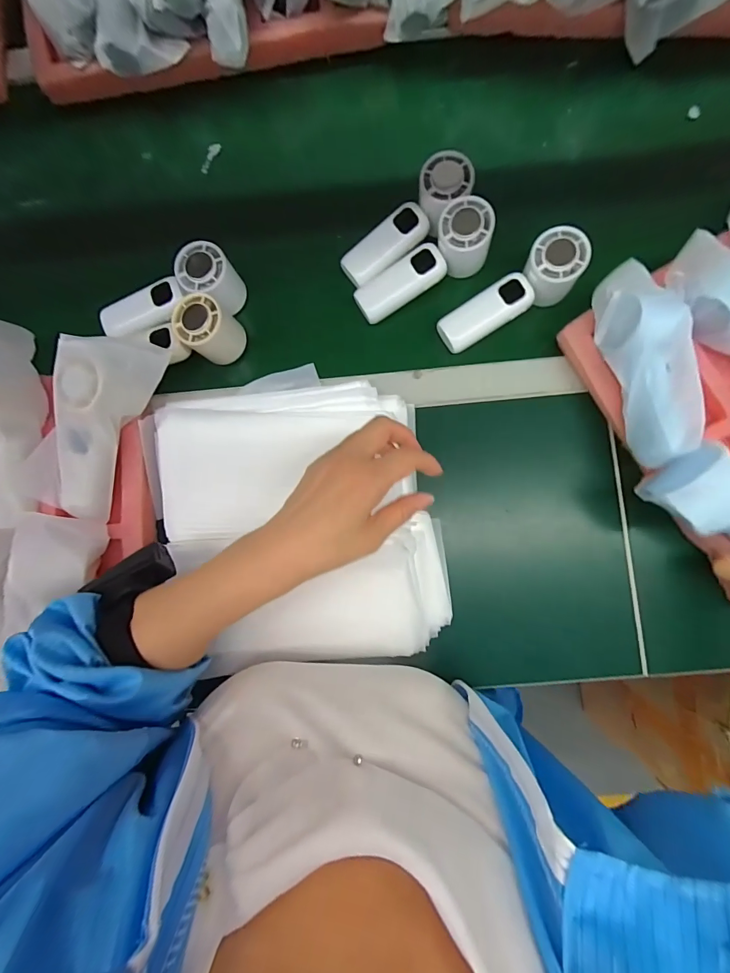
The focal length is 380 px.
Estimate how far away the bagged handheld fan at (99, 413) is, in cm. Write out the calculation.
Edge pixels: (114, 338), (83, 518)
Physical span ≈ 17.7 cm
Span in pixels = √((114 - 83)² + (518 - 338)²) = 183 px
Distance from the camera = focal length × physical span / span in pixels = 380 × 17.7 / 183 = 36.8 cm
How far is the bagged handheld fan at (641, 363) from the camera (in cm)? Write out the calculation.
Edge pixels: (623, 262), (684, 454)
Physical span ≈ 18.8 cm
Span in pixels = √((684 - 623)² + (454 - 262)²) = 201 px
Distance from the camera = focal length × physical span / span in pixels = 380 × 18.8 / 201 = 35.5 cm
